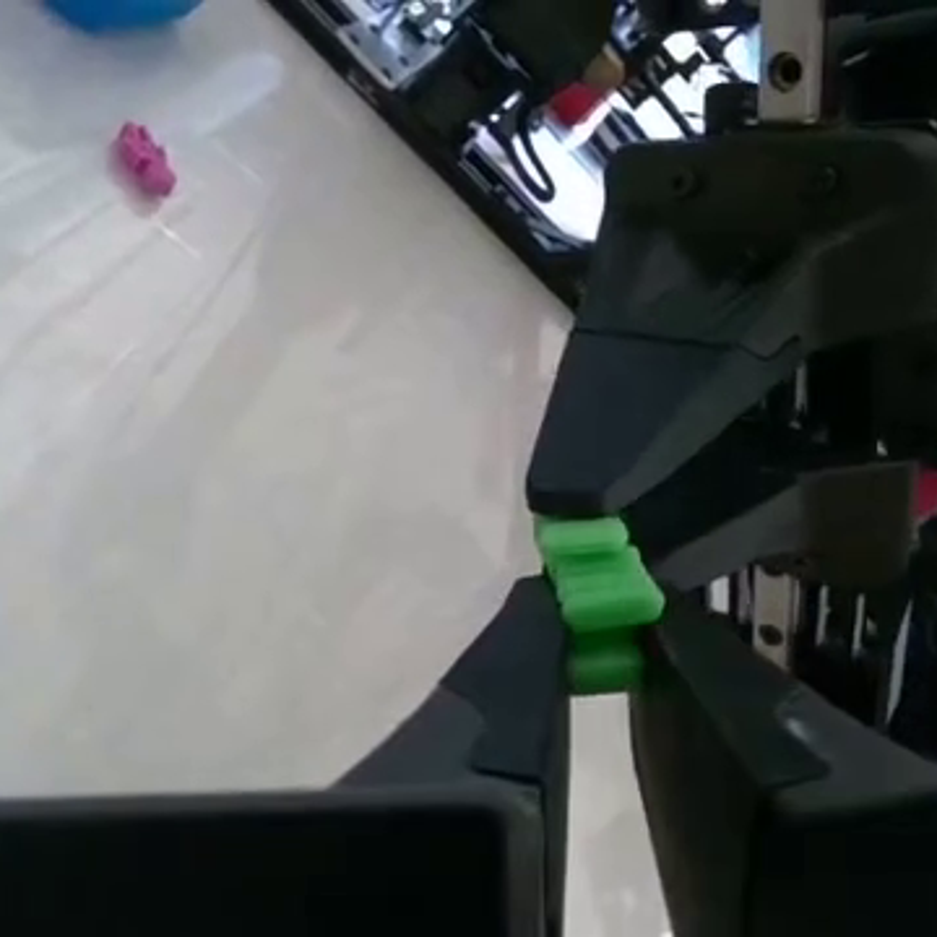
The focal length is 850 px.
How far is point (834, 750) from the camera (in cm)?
6.3
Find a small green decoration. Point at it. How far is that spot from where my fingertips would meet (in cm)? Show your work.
Where the fingertips would meet: at (598, 623), depth ≈ 11.0 cm
Small green decoration: at (592, 597), depth ≈ 9.2 cm
Ahead = object depth - fingertip depth = 9.2 - 11.0 = -1.8 cm
Right of the fingertips ≈ -0.2 cm
Down from the fingertips ≈ -0.6 cm
Distance = √(ahead² + right² + down²) = √((-1.8)² + (-0.2)² + (-0.6)²) = 1.9 cm
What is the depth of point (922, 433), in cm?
16.8
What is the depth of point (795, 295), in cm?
13.8
